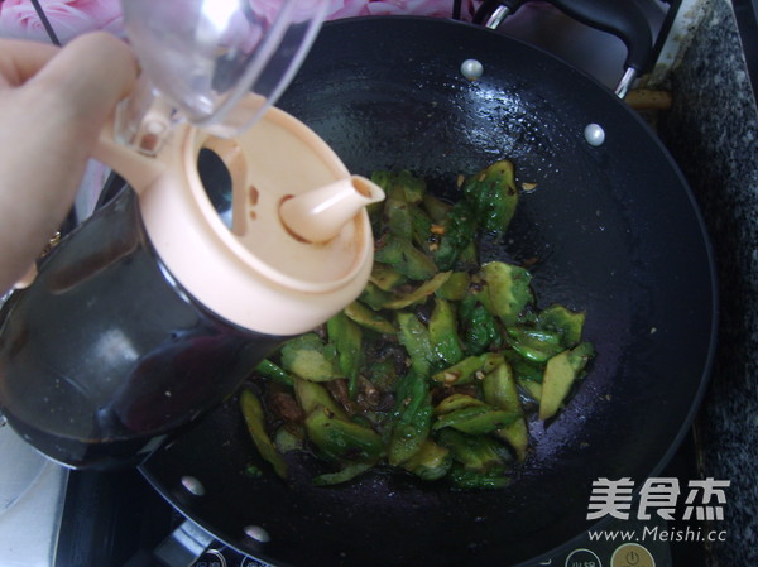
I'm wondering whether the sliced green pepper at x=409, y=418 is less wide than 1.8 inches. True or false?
true

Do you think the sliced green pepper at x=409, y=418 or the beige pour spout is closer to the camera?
the beige pour spout

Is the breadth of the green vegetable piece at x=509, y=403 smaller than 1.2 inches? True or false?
true

